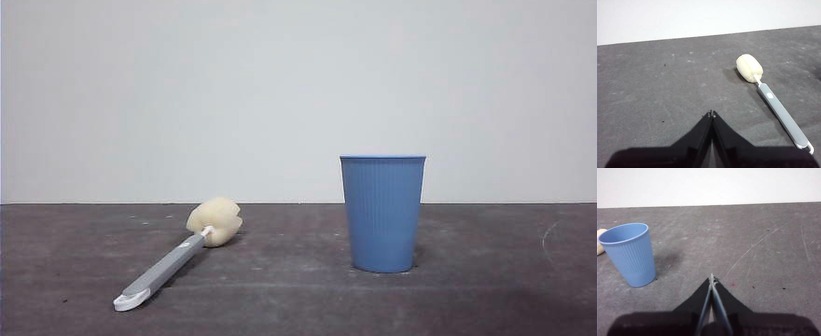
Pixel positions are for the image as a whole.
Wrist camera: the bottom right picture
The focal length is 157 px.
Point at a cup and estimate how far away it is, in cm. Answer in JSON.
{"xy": [630, 255], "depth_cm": 23.4}
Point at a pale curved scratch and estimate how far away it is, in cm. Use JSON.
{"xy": [760, 240], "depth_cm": 42.4}
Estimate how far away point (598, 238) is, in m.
0.235
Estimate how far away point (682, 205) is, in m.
0.745
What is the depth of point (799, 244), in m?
0.394
